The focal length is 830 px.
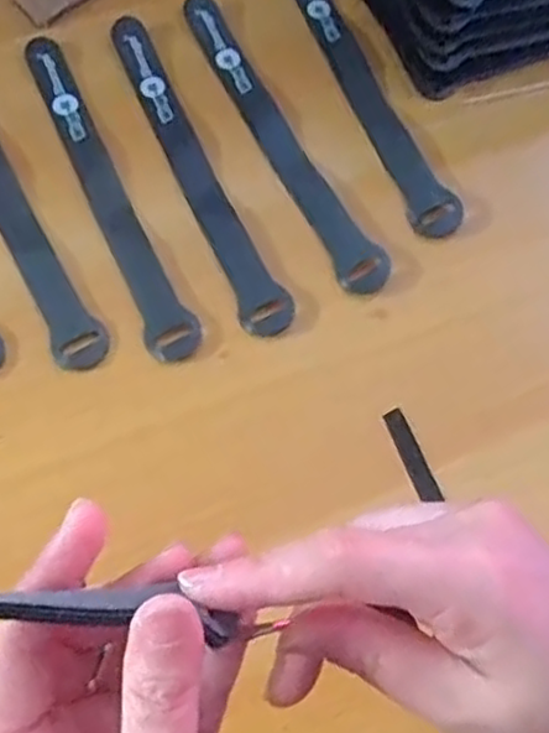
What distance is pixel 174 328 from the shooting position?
0.400 m

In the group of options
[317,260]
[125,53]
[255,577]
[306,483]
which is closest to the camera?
[255,577]

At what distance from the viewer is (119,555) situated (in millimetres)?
355

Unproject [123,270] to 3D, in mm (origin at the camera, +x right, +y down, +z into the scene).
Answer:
(-76, -48, 415)

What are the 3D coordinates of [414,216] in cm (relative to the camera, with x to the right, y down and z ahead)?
(7.3, -7.8, 43.5)

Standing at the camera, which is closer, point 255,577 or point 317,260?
point 255,577

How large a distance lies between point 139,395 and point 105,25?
231 millimetres

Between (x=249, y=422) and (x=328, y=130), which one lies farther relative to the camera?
(x=328, y=130)

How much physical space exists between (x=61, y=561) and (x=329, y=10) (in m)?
0.391

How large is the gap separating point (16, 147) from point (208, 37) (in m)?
0.128

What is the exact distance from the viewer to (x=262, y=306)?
40.4 centimetres

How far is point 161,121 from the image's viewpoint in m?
0.455

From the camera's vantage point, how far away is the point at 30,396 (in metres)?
0.390

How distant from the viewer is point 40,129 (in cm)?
45.1

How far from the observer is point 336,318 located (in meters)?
0.408

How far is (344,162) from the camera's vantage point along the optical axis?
448 mm

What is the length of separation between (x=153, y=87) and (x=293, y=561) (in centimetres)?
33.3

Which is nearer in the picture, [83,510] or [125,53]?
[83,510]

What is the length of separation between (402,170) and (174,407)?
0.181 m

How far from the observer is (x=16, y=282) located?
16.15 inches

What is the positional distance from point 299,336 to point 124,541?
128 millimetres

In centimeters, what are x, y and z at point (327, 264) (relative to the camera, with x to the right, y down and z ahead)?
(2.6, -5.1, 42.0)

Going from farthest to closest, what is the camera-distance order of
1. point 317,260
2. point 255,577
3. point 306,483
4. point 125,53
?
1. point 125,53
2. point 317,260
3. point 306,483
4. point 255,577
